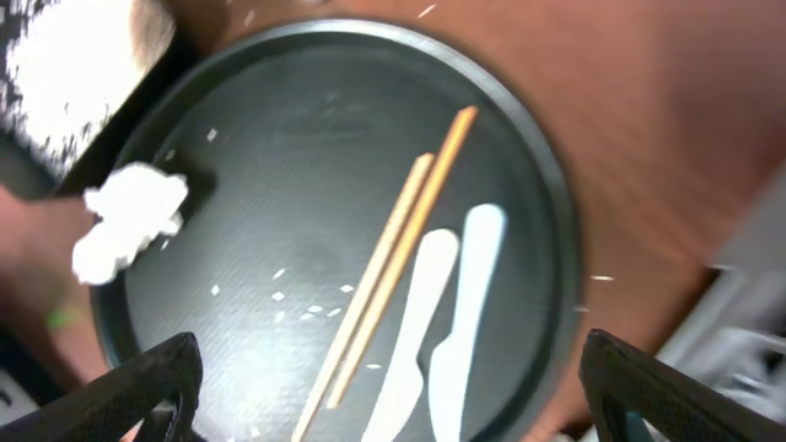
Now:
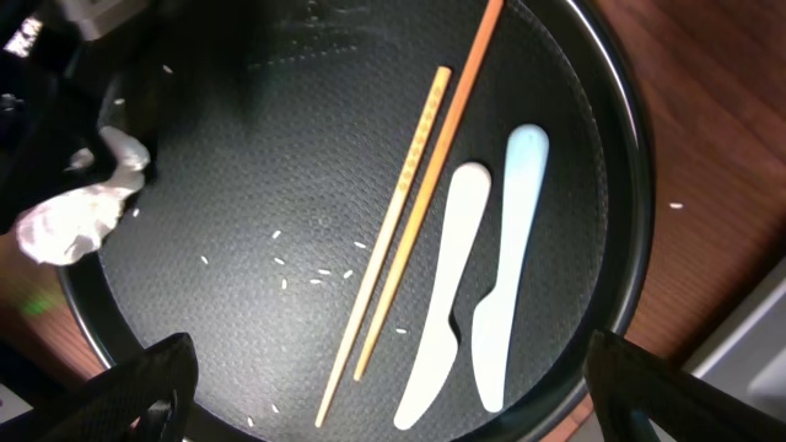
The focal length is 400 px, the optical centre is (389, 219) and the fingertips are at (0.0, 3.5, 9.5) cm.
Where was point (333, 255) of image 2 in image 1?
[324, 295]
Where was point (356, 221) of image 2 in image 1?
[347, 268]
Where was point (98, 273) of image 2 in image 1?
[122, 294]
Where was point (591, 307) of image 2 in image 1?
[534, 358]
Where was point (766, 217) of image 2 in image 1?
[671, 292]
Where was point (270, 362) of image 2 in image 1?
[257, 387]
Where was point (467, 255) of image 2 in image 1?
[435, 306]
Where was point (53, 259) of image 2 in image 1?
[92, 279]
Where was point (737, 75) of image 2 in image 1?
[644, 180]
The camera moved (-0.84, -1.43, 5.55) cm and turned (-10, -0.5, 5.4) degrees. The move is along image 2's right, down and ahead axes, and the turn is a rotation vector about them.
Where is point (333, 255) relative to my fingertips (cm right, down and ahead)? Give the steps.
Match in image 1: (324, 295)
Lens distortion: small
Corrected for the turn = (324, 295) rotated by (10, 0.5, -5.4) degrees = (333, 230)
Shift in y = 230 - 255 = -25 px
Pixels from centre = 230 - 219 = 11 px
Depth = (focal length * move down - pixels from centre * move ahead) / shift = (400 * (-1.43) - 11 * 5.55) / (-25) = (-572 - 61.05) / (-25) = -633.05 / (-25) = 25.3 cm
Right of the camera = (x - centre x) * depth / focal length = (333 - 389) * 25.3 / 400 = -3.5 cm
Down from the camera = (y - centre y) * depth / focal length = (255 - 219) * 25.3 / 400 = 2.3 cm
From the fingertips = (right, down, depth) - fingertips = (-3.5, 2.3, 25.3) - (0.0, 3.5, 9.5) = (-3.5, -1.2, 15.8) cm
Between the fingers? no
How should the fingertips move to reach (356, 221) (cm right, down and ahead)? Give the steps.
Match in image 1: (347, 268)
Lens distortion: small
Corrected for the turn = (347, 268) rotated by (10, 0.5, -5.4) degrees = (352, 202)
Shift in y = 202 - 221 = -19 px
Pixels from centre = 202 - 219 = -17 px
Depth = (focal length * move down - pixels from centre * move ahead) / shift = (400 * (-1.43) - (-17) * 5.55) / (-19) = (-572 - (-94.35)) / (-19) = -477.65 / (-19) = 25.1 cm
Right of the camera = (x - centre x) * depth / focal length = (356 - 389) * 25.1 / 400 = -2.1 cm
Down from the camera = (y - centre y) * depth / focal length = (221 - 219) * 25.1 / 400 = 0.1 cm
From the fingertips = (right, down, depth) - fingertips = (-2.1, 0.1, 25.1) - (0.0, 3.5, 9.5) = (-2.1, -3.4, 15.6) cm
Between the fingers? no
